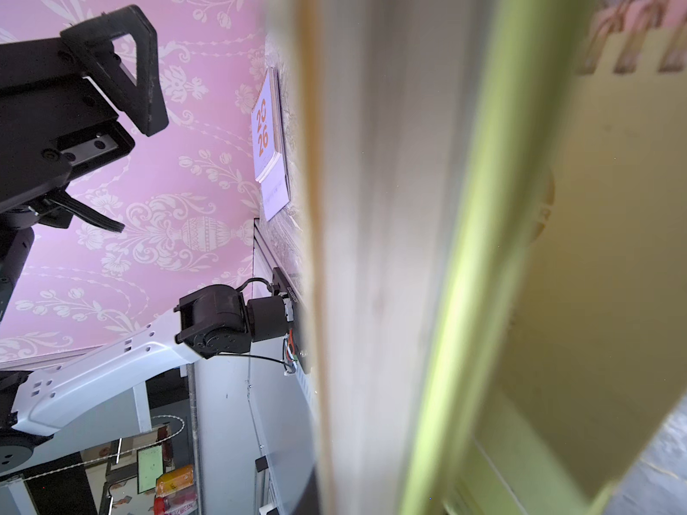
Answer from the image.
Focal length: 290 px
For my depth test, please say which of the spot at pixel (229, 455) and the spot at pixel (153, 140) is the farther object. the spot at pixel (229, 455)
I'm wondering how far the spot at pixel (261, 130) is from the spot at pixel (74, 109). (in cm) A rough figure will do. 36cm
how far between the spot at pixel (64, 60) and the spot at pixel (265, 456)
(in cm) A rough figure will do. 84cm
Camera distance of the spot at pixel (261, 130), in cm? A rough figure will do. 54cm
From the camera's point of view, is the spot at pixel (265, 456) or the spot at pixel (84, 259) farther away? the spot at pixel (265, 456)
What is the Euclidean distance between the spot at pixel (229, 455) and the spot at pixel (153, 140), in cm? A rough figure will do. 101cm
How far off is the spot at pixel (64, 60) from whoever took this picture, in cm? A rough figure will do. 20cm
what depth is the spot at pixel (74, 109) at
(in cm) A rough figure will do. 21cm
